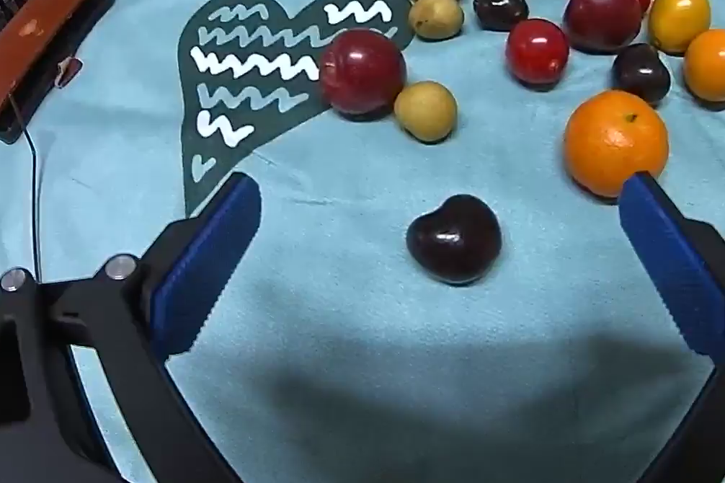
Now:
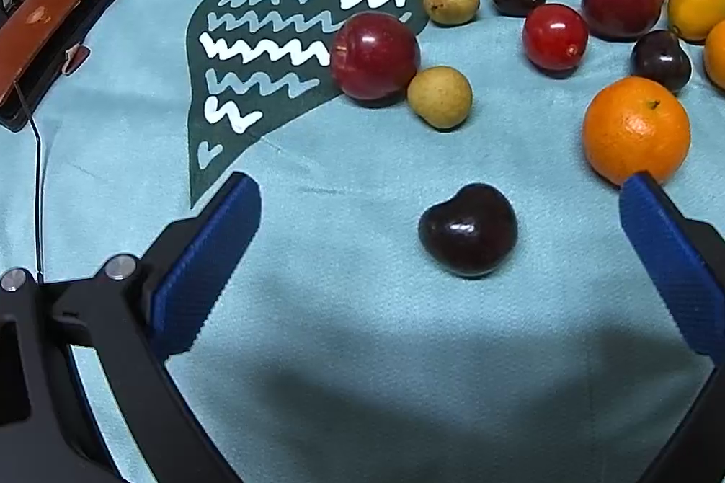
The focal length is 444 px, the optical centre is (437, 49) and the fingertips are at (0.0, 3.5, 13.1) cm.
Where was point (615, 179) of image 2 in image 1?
[595, 188]
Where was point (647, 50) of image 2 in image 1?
[627, 63]
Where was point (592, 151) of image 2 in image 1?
[572, 162]
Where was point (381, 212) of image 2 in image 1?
[370, 222]
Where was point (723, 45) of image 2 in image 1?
[702, 56]
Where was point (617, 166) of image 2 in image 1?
[597, 177]
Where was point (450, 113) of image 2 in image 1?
[436, 126]
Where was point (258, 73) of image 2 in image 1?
[249, 87]
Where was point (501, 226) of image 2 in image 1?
[486, 235]
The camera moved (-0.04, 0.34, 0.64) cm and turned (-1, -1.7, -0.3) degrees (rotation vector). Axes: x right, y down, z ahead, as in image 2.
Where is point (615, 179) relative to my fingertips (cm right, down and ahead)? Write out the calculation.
In image 1: (595, 188)
Lens distortion: too large to triangulate
Depth ≈ 15.0 cm
Right of the camera ≈ 6.6 cm
Down from the camera ≈ 4.8 cm
Offset = (right, down, depth) − fingertips = (6.6, 4.8, 15.0) − (0.0, 3.5, 13.1) = (6.6, 1.3, 1.9) cm
Between the fingers? no
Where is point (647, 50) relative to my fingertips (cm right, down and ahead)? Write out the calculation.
In image 1: (627, 63)
Lens distortion: too large to triangulate
Depth ≈ 18.7 cm
Right of the camera ≈ 9.6 cm
Down from the camera ≈ 0.1 cm
Offset = (right, down, depth) − fingertips = (9.6, 0.1, 18.7) − (0.0, 3.5, 13.1) = (9.6, -3.4, 5.6) cm
Between the fingers? no
